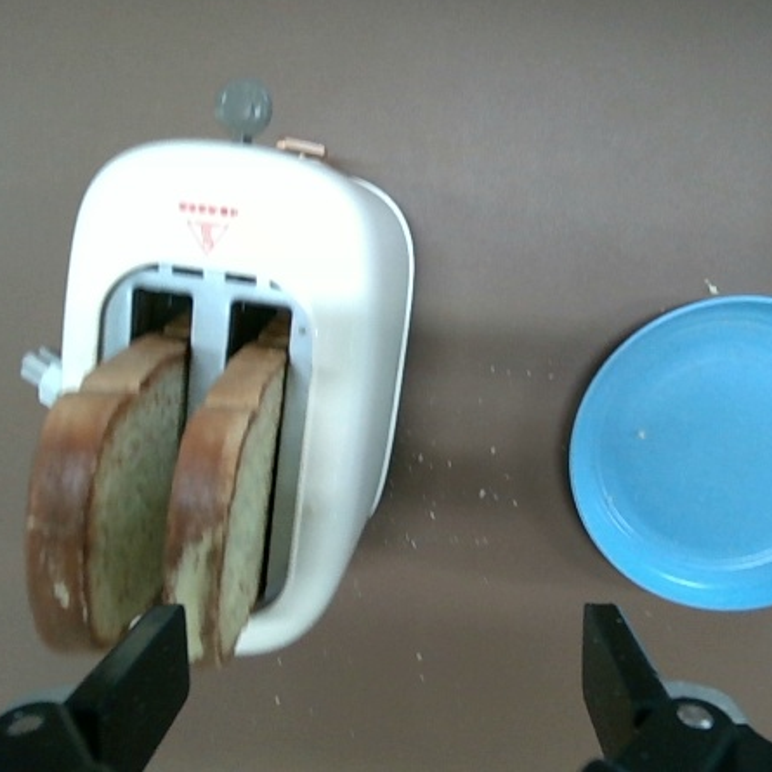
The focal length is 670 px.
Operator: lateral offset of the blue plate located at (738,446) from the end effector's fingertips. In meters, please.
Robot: Best guess: 0.205 m right.
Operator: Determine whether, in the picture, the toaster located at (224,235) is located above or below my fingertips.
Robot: In the picture, the toaster located at (224,235) is above the fingertips.
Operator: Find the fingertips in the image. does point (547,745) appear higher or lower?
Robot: In the image, point (547,745) appears lower than the fingertips.
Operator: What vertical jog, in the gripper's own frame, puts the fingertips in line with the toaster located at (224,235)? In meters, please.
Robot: Go 0.103 m up.
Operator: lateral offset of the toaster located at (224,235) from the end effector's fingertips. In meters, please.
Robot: Best guess: 0.070 m left.
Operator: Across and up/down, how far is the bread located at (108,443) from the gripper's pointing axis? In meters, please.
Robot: The gripper should go 0.094 m left and 0.031 m up.
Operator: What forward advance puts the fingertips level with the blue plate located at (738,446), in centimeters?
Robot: Around 25.9 cm to go.
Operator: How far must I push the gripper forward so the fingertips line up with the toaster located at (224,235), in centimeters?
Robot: Close to 10.7 cm.
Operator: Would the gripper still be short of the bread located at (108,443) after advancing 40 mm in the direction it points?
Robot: Yes
